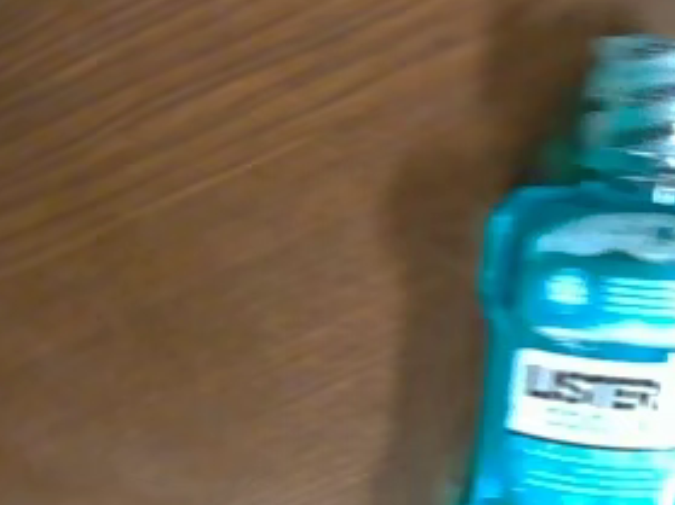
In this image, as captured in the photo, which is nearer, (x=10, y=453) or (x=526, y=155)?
(x=526, y=155)

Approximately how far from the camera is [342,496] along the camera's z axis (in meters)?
0.253

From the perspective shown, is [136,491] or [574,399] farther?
[136,491]

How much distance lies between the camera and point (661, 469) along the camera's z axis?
20.2 centimetres

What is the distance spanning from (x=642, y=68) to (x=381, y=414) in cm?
12.7

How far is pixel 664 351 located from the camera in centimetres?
19.3

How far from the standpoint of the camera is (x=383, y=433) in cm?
24.6

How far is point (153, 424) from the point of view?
25.3cm

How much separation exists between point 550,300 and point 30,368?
16.2 centimetres

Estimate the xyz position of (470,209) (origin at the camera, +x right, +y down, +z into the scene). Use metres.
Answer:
(0.039, -0.012, 0.226)

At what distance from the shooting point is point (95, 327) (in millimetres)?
246

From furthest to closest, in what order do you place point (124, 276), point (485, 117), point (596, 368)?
point (124, 276) → point (485, 117) → point (596, 368)

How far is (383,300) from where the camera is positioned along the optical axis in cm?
23.6

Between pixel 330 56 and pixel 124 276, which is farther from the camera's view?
pixel 124 276

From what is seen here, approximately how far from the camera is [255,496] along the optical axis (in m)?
0.256

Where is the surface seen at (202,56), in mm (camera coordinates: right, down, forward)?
(-37, -54, 223)

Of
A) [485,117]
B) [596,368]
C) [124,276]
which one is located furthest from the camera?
[124,276]

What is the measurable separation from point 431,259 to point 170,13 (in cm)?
9.9

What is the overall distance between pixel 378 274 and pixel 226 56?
75 millimetres

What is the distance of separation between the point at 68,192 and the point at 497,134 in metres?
0.124

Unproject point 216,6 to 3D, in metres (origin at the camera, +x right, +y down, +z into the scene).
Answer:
(-0.032, -0.066, 0.219)

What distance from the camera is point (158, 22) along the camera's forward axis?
22.2cm

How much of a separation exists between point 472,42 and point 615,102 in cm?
4.6
